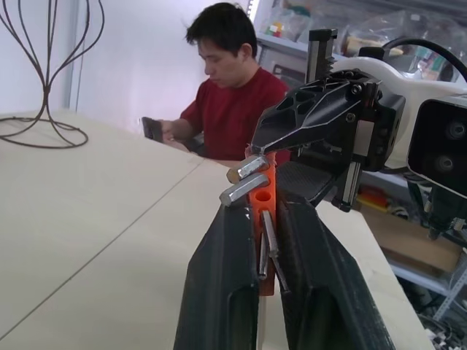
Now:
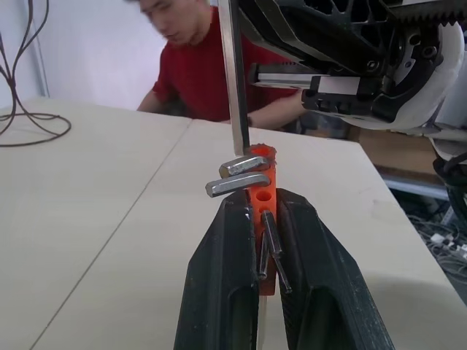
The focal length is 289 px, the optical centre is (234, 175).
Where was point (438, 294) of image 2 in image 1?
out of view
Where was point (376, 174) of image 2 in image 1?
[376, 247]
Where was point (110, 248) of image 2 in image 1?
[99, 263]
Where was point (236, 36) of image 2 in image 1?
moved
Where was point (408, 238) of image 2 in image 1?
[405, 318]
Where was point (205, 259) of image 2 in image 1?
on the gripper
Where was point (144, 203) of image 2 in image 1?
[143, 227]
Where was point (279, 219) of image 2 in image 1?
on the gripper
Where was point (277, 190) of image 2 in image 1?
on the gripper
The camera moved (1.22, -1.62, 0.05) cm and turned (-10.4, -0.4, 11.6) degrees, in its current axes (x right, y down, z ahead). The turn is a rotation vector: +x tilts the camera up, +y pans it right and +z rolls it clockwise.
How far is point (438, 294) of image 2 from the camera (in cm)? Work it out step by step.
Match in image 1: out of view, so can't triangulate
Depth by eye ≈ 29.9 cm
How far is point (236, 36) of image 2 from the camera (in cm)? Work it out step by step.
Match in image 1: it moved, so can't triangulate
Depth by eye ≈ 8.0 cm
